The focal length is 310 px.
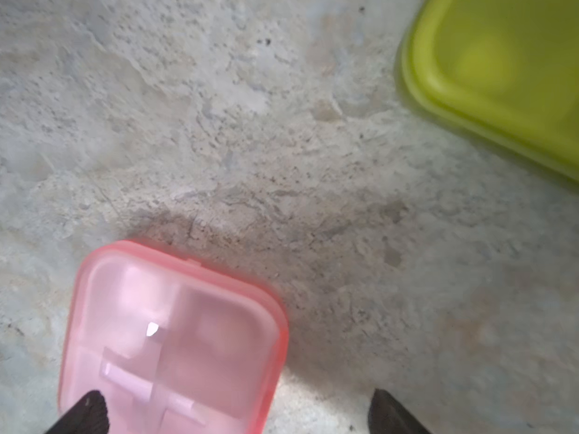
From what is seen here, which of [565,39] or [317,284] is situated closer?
[565,39]

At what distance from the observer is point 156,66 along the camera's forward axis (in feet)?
0.345

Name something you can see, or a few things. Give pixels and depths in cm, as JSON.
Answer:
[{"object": "pink box", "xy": [172, 355], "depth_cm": 10.1}]

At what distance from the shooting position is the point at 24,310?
0.388 feet

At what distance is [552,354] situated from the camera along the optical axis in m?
0.109

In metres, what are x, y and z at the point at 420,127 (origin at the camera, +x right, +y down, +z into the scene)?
(0.037, -0.025, 0.103)

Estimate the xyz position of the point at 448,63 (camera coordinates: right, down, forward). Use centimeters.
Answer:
(3.6, -3.3, 8.2)

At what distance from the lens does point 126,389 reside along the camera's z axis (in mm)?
102

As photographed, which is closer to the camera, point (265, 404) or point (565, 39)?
point (565, 39)

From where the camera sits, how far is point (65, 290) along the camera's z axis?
11.6 centimetres

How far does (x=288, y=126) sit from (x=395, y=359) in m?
0.080

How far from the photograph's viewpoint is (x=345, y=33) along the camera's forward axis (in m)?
0.101

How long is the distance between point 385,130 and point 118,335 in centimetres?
10.9

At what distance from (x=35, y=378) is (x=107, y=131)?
10.9cm

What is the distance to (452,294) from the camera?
108 millimetres

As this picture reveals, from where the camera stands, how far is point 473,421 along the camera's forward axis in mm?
112

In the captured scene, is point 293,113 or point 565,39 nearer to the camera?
point 565,39

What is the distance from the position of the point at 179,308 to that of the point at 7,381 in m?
0.105
